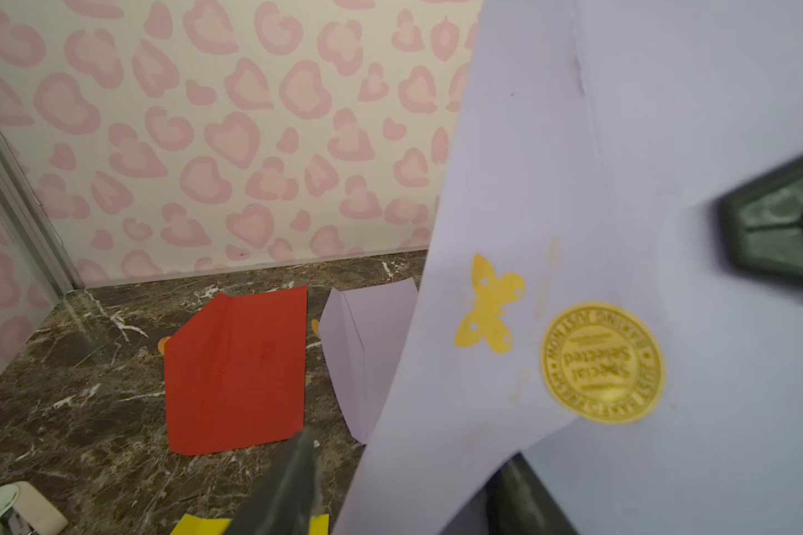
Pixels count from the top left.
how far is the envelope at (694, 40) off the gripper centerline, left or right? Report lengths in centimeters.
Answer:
6.8 centimeters right
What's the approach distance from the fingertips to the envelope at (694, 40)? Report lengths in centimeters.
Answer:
approximately 3.2 centimeters
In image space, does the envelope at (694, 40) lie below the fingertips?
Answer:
no
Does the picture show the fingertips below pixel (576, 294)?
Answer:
yes
